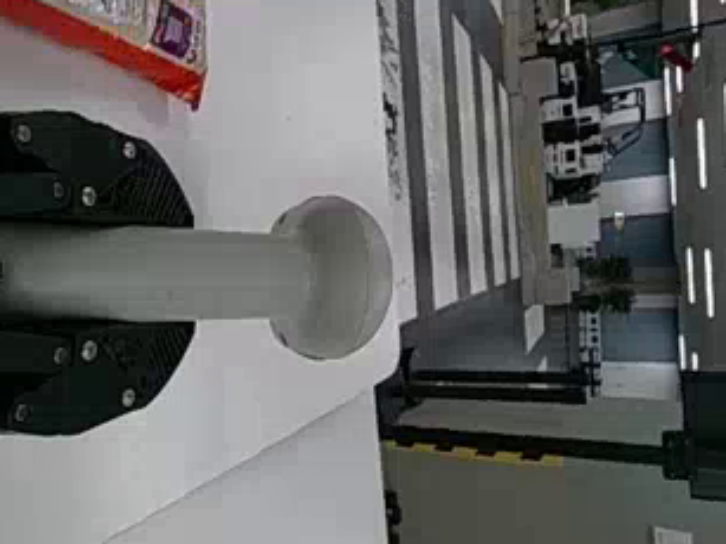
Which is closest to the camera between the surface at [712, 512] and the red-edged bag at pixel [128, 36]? the red-edged bag at pixel [128, 36]
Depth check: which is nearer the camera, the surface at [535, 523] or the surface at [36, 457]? the surface at [36, 457]
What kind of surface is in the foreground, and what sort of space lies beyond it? A plain white tabletop is in the foreground, with a large indoor space with striped floor markings beyond it.
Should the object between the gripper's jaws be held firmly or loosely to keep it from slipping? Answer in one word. Firmly
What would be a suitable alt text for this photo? A black two-jawed gripper holds a pale grey object with a long shaft and a rounded end above a white table.
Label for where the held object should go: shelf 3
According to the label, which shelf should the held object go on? Shelf 3
